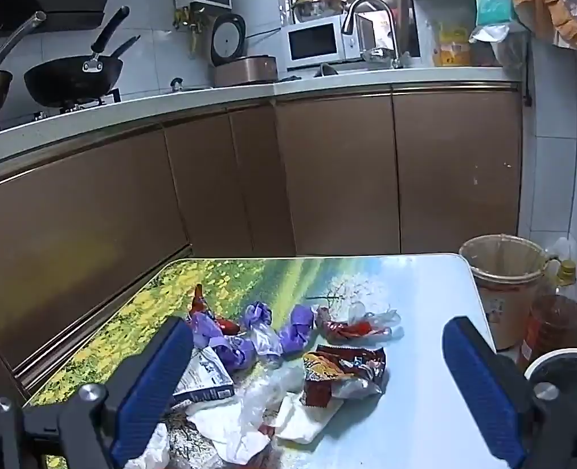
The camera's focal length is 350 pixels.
**From where this photo was taken, how far away is the surface at <307, 445> (m)?**
It's roughly 0.285 m from the lens.

**More than 0.6 m between the camera and the red snack bag at <342, 364>? Return a boolean.**
False

**Find the distance between the surface at <181, 440> and the camera. Give it in m.**
0.304 m.

